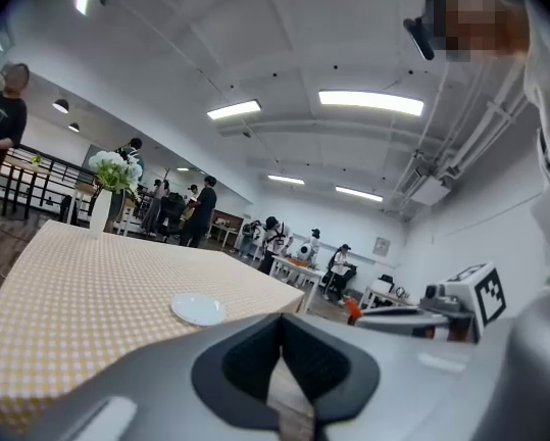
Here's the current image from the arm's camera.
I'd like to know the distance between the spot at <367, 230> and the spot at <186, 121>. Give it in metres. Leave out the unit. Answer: 5.978
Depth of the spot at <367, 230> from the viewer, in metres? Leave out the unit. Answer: 4.494
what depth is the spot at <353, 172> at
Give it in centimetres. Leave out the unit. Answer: 387.3
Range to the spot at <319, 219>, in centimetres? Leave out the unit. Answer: 503.7
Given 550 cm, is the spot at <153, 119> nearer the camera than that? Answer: yes
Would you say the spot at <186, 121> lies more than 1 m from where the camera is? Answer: yes
